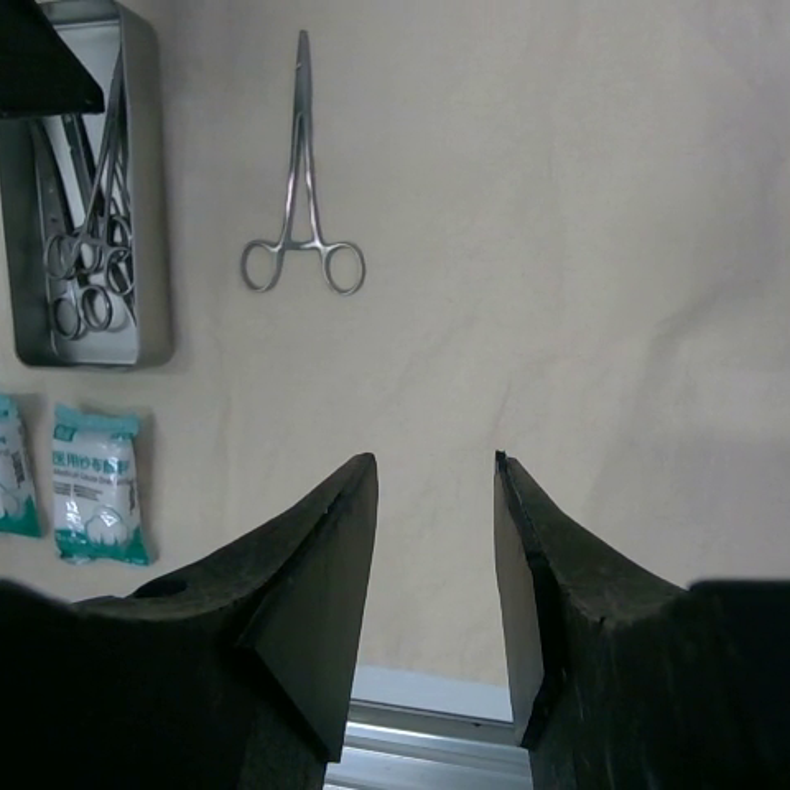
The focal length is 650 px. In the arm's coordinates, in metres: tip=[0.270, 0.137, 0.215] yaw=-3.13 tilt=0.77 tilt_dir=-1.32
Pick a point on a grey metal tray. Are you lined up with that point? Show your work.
Grey metal tray: at (92, 25)
Where the gripper would land if it went straight down: (534, 376)
Offset right in the image ≈ -0.255 m
Offset up in the image ≈ 0.197 m
Image right, in the arm's axes = (cos(yaw), sin(yaw)) = (cos(-3.13), sin(-3.13)) = (-1.000, -0.012)
Image up, in the arm's axes = (-sin(yaw), cos(yaw)) = (0.012, -1.000)
Move = offset right × image right + offset up × image up = -0.255 × (-1.000, -0.012) + 0.197 × (0.012, -1.000) = (0.257, -0.194) m
New position = tip + move = (0.270, 0.137) + (0.257, -0.194) = (0.527, -0.057) m
Length of the move = √(0.257² + (-0.194)²) = 0.322 m
Lined up (within 0.02 m)? 0.322 ≥ 0.02, so no
